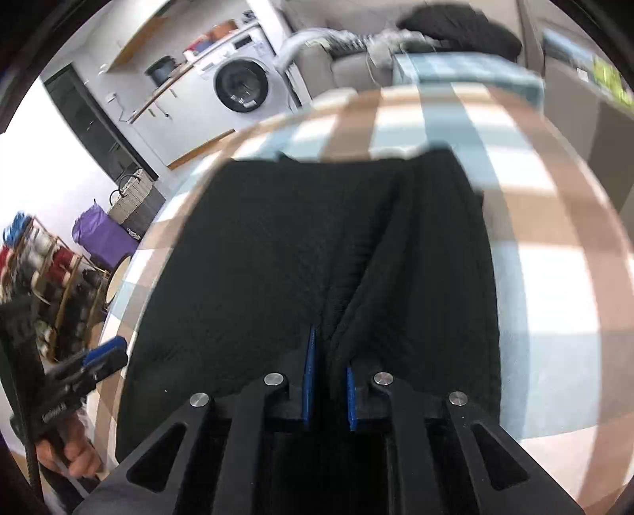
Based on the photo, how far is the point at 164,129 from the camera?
6.259 ft

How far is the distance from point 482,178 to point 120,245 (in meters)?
1.708

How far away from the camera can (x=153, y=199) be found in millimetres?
1241

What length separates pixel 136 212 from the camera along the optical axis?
117.0 centimetres

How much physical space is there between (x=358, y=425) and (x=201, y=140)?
2.790 metres

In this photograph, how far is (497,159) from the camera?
0.187m

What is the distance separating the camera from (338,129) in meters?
0.321

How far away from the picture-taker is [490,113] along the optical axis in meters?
0.234

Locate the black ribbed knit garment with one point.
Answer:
[277,254]

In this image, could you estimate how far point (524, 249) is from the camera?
5.30 inches

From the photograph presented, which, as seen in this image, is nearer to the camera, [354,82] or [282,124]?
[282,124]

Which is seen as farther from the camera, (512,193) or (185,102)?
(185,102)

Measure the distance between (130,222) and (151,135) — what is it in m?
1.678

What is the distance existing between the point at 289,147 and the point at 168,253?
249 mm

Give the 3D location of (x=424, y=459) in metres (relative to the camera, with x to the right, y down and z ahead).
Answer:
(0.025, 0.047, 0.042)

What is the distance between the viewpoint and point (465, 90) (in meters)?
0.292

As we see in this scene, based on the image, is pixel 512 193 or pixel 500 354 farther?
pixel 512 193

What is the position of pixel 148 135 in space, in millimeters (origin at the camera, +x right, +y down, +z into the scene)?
(-2079, -1596, 1954)
